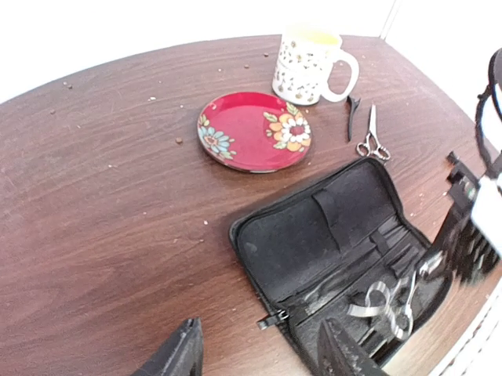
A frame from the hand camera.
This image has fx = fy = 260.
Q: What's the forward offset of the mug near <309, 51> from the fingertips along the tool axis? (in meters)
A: That'd be 0.318 m.
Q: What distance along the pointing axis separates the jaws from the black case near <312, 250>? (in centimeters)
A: About 15.7 cm along the axis.
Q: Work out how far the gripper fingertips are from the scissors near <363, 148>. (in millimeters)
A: About 361 mm from the scissors near <363, 148>.
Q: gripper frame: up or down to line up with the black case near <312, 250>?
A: Move the gripper down.
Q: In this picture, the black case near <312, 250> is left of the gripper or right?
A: Right!
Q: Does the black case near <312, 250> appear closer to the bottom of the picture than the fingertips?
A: No.
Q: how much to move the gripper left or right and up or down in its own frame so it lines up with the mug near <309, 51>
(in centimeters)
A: The gripper should go 6.8 cm right and 13.6 cm up.
